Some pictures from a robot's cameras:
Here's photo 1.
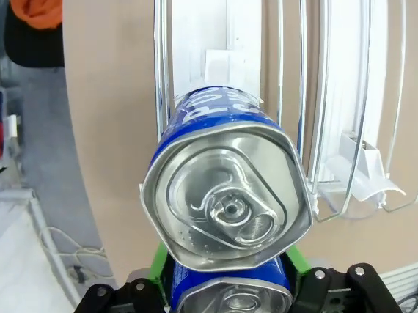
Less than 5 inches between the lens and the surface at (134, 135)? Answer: No.
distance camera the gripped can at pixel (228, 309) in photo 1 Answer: About 3.7 inches.
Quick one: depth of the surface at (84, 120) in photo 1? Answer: About 8.1 inches.
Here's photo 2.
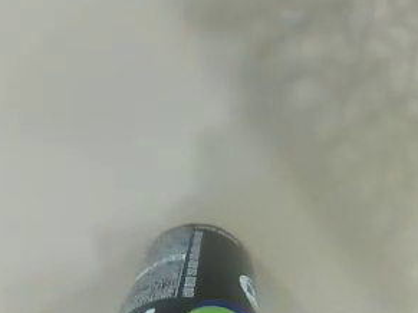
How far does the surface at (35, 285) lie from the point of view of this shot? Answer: About 10.3 inches.
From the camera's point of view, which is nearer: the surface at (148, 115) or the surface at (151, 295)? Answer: The surface at (151, 295).
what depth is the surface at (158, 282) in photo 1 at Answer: About 4.0 inches.
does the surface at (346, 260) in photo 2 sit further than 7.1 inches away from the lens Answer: Yes.
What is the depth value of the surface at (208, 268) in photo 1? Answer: About 3.2 inches.
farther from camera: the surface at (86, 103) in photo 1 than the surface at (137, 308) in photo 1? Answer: Yes.
